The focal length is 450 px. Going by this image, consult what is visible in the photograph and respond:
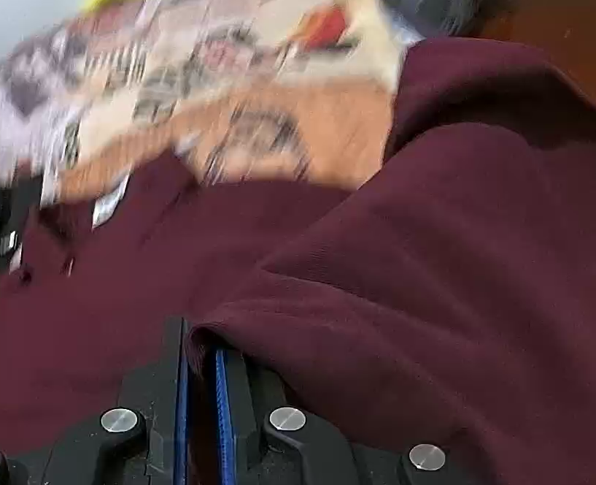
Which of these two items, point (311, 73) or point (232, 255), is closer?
point (232, 255)

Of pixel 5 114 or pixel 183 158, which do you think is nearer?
pixel 183 158

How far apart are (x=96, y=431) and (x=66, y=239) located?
14.12 inches

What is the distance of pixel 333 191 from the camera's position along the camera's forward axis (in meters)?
0.31

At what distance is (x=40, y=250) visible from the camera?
36.5cm

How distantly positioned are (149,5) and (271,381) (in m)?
0.88

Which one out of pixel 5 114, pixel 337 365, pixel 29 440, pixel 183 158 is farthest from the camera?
pixel 5 114

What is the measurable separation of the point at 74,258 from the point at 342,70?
0.37 m

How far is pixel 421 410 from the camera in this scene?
0.10m

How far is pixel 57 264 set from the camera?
0.35 meters

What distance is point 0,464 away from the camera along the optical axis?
0.06m

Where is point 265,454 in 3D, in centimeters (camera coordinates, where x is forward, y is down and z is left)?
(7.5, 3.8, 0.4)

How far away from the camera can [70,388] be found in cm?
25.5

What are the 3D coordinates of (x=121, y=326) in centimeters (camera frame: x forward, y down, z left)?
(26.8, 5.5, 11.1)

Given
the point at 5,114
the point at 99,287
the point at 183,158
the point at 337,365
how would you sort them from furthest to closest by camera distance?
the point at 5,114 > the point at 183,158 > the point at 99,287 > the point at 337,365

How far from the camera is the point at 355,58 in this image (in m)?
0.54

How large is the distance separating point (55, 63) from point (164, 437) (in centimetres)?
85.9

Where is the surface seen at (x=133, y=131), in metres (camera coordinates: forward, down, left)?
(0.455, -0.121, 0.176)

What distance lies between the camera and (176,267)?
28.4cm

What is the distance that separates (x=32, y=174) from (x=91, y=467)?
2.123ft

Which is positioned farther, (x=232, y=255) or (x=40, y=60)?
(x=40, y=60)

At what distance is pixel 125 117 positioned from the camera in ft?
1.56

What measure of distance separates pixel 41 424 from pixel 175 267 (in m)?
0.14
